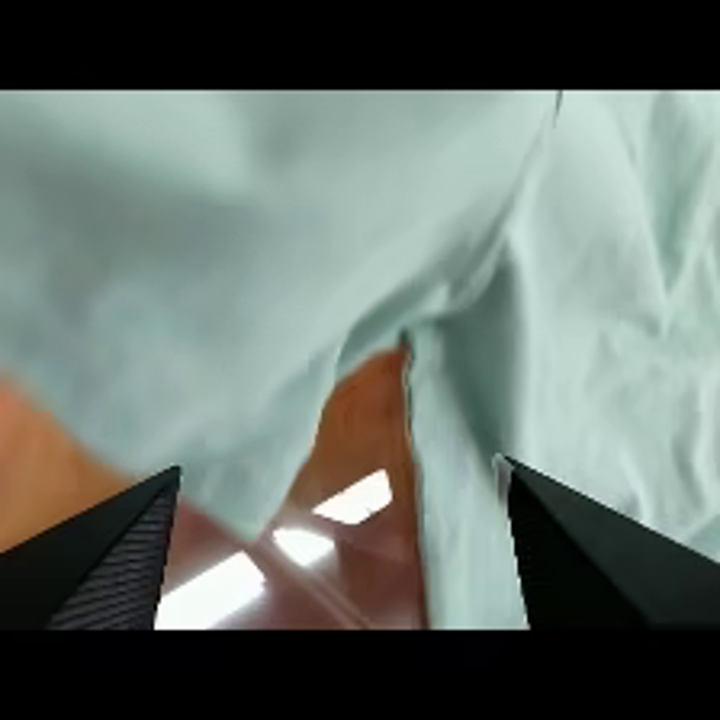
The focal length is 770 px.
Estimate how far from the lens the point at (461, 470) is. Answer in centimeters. 29.9cm.
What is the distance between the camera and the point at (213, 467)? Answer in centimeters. 23.3cm.
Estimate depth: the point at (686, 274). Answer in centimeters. 34.6cm.
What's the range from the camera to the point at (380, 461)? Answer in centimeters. 27.3cm.
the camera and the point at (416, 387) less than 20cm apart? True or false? False.
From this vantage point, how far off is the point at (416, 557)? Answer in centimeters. 30.0cm.
